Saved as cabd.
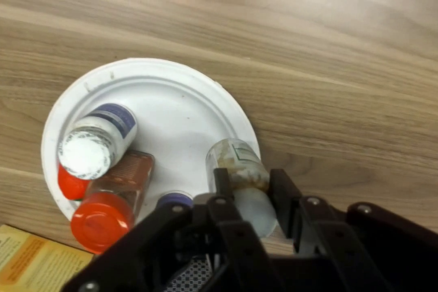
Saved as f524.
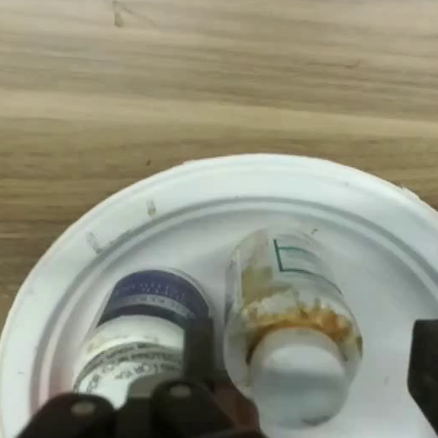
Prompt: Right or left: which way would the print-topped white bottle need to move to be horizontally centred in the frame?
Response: Left.

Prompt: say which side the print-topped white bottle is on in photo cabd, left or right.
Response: Left.

